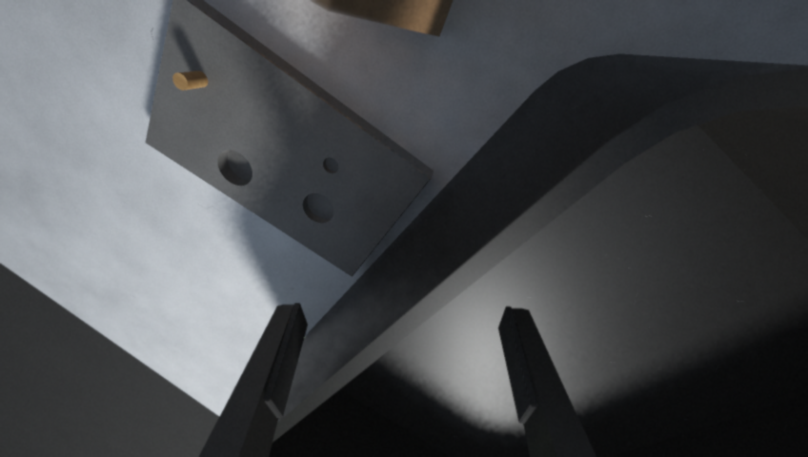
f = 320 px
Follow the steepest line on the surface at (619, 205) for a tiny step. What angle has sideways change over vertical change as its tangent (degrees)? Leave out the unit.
90
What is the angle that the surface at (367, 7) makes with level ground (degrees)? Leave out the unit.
90
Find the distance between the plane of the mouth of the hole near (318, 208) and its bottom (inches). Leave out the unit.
0.2
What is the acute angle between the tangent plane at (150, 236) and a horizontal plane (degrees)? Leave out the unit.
0
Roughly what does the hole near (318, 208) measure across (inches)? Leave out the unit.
0.6
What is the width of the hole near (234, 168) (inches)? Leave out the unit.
0.7
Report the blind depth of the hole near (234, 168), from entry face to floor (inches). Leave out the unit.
0.3
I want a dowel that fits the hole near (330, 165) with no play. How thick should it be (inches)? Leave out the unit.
0.3
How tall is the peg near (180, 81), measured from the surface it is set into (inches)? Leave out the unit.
0.4
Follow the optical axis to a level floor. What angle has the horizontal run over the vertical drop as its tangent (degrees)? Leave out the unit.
31
